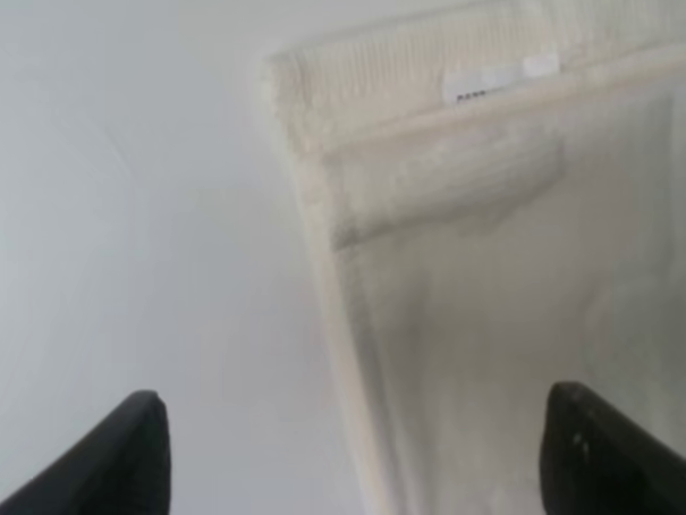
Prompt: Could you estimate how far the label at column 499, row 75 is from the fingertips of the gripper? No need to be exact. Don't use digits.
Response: ninety-three millimetres

